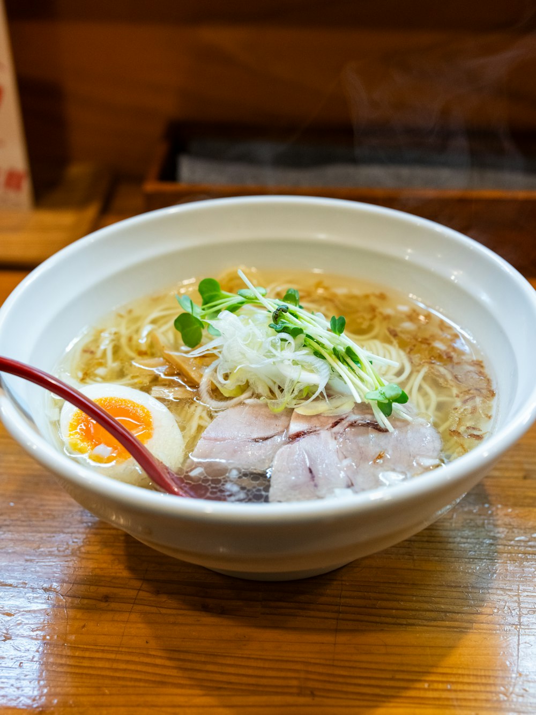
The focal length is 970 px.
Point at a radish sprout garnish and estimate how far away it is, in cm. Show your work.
Position in the image: (284, 354)
Edges: (179, 302), (410, 418)
Size in the image = sqrt((410 - 179)^2 + (418 - 302)^2) = 258 px
Actual size: about 9.5 cm
Distance from the camera = focal length * actual size / size in the image = 970 * 9.5 / 258 = 35.7 cm
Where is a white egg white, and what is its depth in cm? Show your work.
Position in the image: (156, 444)
Edges: (61, 412), (184, 448)
Size in the image = sqrt((184 - 61)^2 + (448 - 412)^2) = 128 px
Actual size: about 4.6 cm
Distance from the camera = focal length * actual size / size in the image = 970 * 4.6 / 128 = 34.9 cm
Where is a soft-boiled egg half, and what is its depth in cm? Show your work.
Position in the image: (131, 418)
Edges: (59, 422), (182, 438)
Size in the image = sqrt((182 - 59)^2 + (438 - 422)^2) = 124 px
Actual size: about 4.4 cm
Distance from the camera = focal length * actual size / size in the image = 970 * 4.4 / 124 = 34.4 cm
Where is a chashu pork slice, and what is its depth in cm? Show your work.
Position in the image: (349, 455)
Edges: (272, 467), (439, 439)
Size in the image = sqrt((439 - 272)^2 + (467 - 439)^2) = 169 px
Actual size: about 5.7 cm
Distance from the camera = focal length * actual size / size in the image = 970 * 5.7 / 169 = 32.7 cm
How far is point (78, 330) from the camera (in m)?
0.395
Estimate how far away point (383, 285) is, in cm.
42.7
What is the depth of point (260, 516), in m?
0.266
